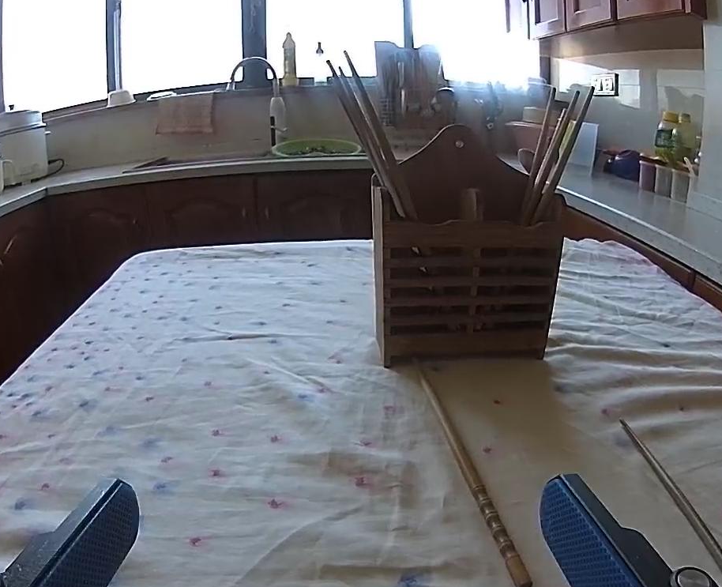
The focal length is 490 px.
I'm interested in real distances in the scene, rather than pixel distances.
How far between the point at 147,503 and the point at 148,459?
0.039 metres

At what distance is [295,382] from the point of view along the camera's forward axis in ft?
1.156

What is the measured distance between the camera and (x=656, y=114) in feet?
4.219

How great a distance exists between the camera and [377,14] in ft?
6.194

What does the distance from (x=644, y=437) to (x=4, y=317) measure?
4.675 feet

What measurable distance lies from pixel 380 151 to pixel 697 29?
3.664ft

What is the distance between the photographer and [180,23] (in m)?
1.825

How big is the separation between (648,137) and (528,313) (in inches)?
53.46

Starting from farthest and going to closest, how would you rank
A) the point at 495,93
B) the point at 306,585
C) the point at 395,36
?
the point at 395,36 > the point at 495,93 > the point at 306,585

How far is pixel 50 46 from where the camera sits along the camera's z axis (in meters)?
1.746

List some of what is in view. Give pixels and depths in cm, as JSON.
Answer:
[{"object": "thin metal chopstick", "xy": [680, 504], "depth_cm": 22.1}, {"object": "wooden slatted utensil holder", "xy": [467, 295], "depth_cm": 36.7}, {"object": "white cloth", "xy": [218, 453], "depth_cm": 27.4}, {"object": "wooden chopstick", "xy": [475, 480], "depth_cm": 25.0}]

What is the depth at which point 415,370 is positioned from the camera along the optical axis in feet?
1.209

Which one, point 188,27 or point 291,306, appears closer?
point 291,306

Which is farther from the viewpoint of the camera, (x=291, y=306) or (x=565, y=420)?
(x=291, y=306)

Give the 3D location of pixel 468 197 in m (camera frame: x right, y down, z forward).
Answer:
(0.080, -0.073, 0.355)

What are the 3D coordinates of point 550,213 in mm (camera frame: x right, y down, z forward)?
(151, -66, 368)

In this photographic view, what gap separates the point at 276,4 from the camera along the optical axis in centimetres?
183.4

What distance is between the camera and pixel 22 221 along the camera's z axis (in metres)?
1.191
